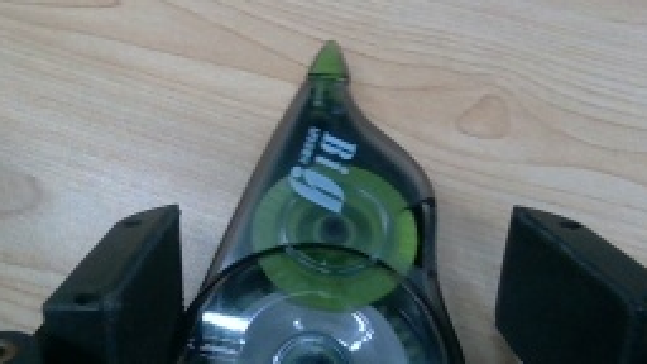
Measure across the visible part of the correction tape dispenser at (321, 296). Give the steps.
Real span ≈ 4.8 cm
Edges: (219, 248), (464, 363)
Apparent span = √((464 − 219)² + (363 − 248)²) = 271 px
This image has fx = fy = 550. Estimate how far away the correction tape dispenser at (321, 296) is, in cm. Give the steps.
Depth = focal length × real span / apparent span = 550 × 4.8 / 271 = 9.7 cm
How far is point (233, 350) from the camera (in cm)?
9.2
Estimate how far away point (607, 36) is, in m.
0.146
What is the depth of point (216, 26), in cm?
15.0
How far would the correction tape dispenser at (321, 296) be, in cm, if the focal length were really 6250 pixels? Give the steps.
Depth = focal length × real span / apparent span = 6250 × 4.8 / 271 = 110.7 cm
